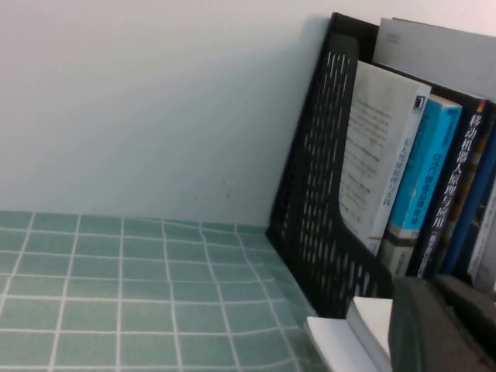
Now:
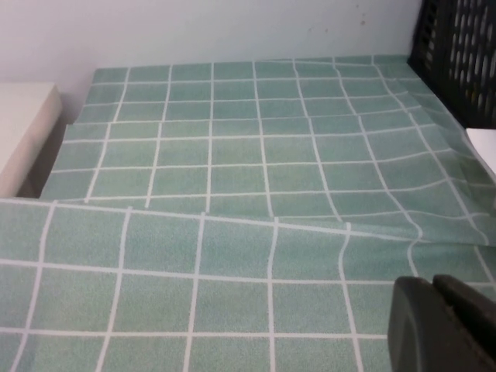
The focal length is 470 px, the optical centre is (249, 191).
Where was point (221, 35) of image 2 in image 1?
[93, 190]
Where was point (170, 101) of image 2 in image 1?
[25, 251]
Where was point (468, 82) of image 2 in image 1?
[313, 263]
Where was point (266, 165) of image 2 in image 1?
[121, 333]
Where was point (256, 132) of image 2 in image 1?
[115, 294]
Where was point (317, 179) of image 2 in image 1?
[171, 352]
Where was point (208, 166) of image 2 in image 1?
[55, 331]
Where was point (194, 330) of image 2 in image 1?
out of view
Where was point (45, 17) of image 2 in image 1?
out of view
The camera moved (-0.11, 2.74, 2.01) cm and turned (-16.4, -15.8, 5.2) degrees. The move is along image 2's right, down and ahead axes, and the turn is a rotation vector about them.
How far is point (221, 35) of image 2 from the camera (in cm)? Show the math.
In image 1: (93, 190)
Lens distortion: small
Without the rotation = (93, 190) rotated by (16.4, 15.8, -5.2) degrees = (220, 63)
Shift in y = 63 − 35 = 28 px
Pixels from centre = 63 − 191 = -128 px
Depth = (focal length × move down − pixels from centre × move ahead) ÷ shift = (470 × 2.74 − (-128) × 2.01) ÷ 28 = (1287.8 − (-257.28)) ÷ 28 = 1545.08 ÷ 28 = 55.2 cm
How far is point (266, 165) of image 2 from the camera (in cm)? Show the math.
In image 1: (121, 333)
Lens distortion: small
Without the rotation = (121, 333) rotated by (16.4, 15.8, -5.2) degrees = (263, 196)
Shift in y = 196 − 165 = 31 px
Pixels from centre = 196 − 191 = 5 px
Depth = (focal length × move down − pixels from centre × move ahead) ÷ shift = (470 × 2.74 − 5 × 2.01) ÷ 31 = (1287.8 − 10.05) ÷ 31 = 1277.75 ÷ 31 = 41.2 cm
